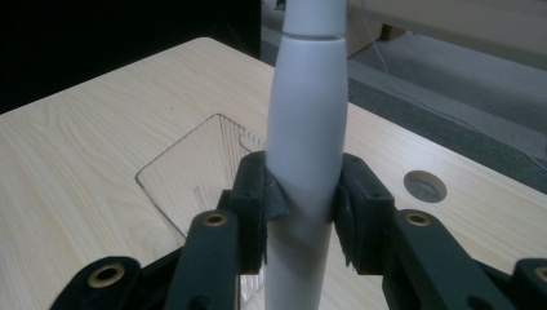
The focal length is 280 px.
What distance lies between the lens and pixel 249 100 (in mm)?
459

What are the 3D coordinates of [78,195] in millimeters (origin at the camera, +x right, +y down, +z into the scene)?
(-231, 49, 331)

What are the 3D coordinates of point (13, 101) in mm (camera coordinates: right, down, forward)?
(-661, -136, 710)

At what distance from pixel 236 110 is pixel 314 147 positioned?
37.2cm

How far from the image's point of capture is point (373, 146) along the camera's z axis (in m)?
0.384

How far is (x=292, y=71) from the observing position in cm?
7.8

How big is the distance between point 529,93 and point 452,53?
1.612 ft

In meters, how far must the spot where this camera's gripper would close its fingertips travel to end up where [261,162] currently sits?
0.021

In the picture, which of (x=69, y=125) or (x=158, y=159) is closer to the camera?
(x=158, y=159)

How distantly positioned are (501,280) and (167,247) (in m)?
0.284

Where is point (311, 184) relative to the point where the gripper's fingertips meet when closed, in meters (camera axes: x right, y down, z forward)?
(0.003, 0.002, -0.026)

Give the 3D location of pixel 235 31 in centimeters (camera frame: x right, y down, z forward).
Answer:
(-16.4, -53.6, 121.9)

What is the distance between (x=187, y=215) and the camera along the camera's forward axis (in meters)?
0.288

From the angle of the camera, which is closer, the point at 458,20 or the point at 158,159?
the point at 158,159

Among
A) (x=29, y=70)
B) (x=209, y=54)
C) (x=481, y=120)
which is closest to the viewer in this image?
(x=209, y=54)

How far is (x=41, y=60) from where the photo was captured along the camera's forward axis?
706 mm

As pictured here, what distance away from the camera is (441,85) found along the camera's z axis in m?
1.541

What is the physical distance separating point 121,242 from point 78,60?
27.50 inches

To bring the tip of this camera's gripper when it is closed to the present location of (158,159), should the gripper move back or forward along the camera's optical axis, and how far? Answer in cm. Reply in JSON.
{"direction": "forward", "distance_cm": 11.4}

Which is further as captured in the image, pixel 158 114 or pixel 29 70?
pixel 29 70

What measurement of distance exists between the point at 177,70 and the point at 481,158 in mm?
1275

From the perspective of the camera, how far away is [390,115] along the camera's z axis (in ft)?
4.521

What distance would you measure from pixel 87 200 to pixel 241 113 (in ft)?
0.768

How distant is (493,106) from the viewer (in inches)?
55.72

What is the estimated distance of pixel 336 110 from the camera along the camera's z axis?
0.264 feet

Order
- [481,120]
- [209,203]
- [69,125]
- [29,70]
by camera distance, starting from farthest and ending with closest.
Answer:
[481,120]
[29,70]
[69,125]
[209,203]

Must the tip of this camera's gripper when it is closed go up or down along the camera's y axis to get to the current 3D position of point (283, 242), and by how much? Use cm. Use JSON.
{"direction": "down", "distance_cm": 2.3}
